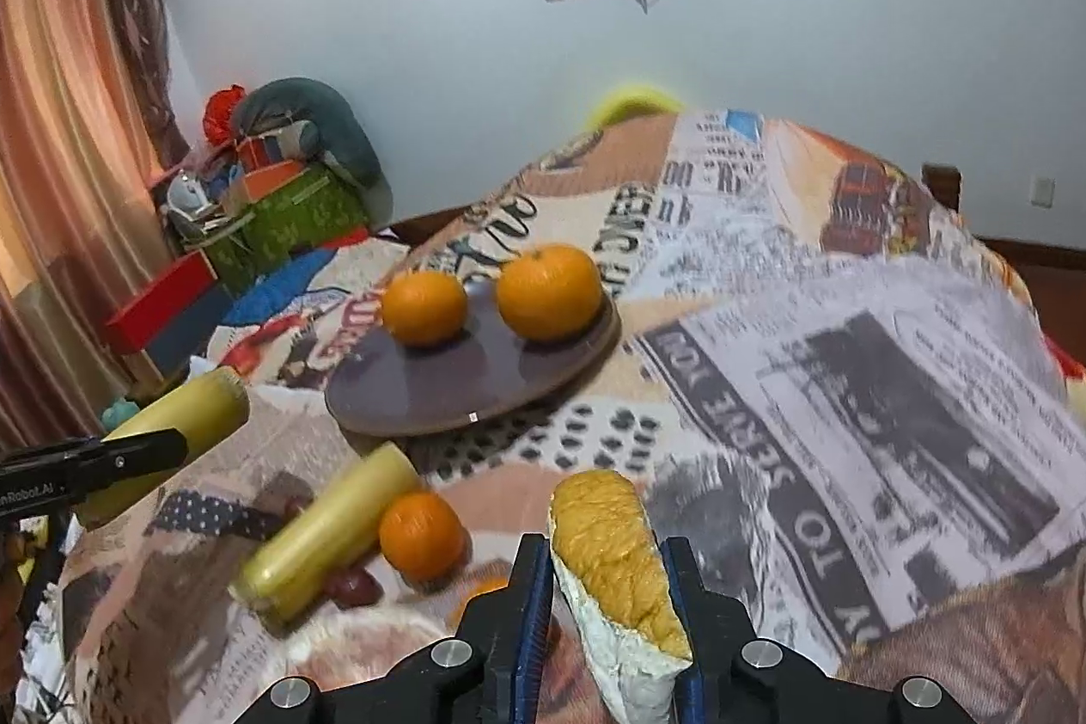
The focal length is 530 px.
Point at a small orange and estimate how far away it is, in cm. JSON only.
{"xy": [550, 295], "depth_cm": 30.6}
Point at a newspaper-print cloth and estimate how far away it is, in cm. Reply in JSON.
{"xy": [851, 419], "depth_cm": 24.5}
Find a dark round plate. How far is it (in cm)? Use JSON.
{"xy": [387, 388], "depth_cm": 32.9}
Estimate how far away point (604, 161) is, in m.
0.570
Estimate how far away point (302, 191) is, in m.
1.385
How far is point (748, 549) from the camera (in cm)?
19.7
